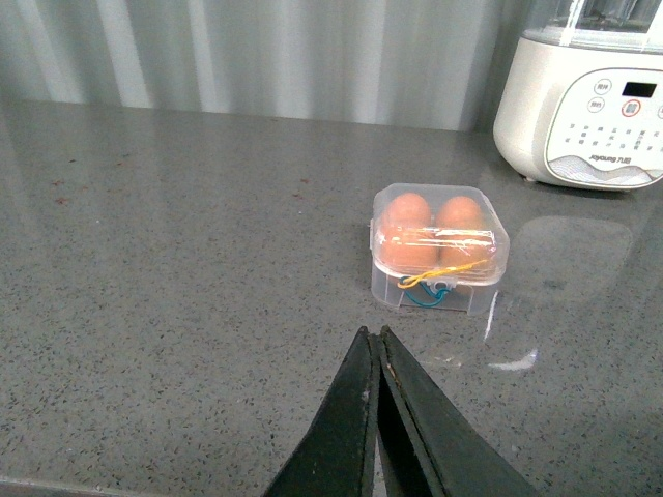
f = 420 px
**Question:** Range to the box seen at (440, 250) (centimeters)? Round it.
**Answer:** 30

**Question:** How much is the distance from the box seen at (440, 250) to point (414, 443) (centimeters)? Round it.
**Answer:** 24

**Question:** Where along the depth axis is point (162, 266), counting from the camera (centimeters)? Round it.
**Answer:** 35

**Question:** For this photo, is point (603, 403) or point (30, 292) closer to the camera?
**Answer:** point (603, 403)

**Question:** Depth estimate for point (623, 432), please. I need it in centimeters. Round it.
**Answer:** 24

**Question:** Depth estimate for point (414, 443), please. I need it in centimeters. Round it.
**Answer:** 6

